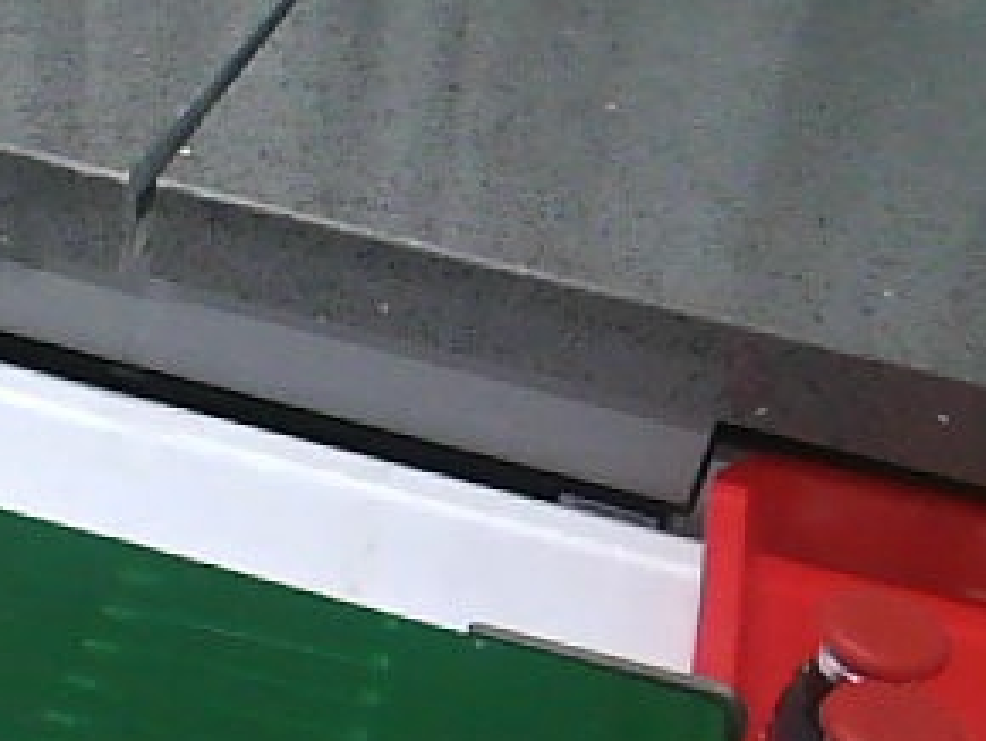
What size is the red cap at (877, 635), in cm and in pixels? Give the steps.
Real span: about 3.5 cm
Opposite edges: (824, 635), (946, 635)
Span in the image = 946 - 824 = 122 px
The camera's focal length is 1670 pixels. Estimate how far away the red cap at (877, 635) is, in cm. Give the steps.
Distance = focal length * real span / span in the image = 1670 * 3.5 / 122 = 47.9 cm
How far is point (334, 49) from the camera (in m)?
0.713
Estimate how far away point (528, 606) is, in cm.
59.2
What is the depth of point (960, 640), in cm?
60.4
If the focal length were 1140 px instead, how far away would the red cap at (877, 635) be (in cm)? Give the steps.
Distance = focal length * real span / span in the image = 1140 * 3.5 / 122 = 32.7 cm
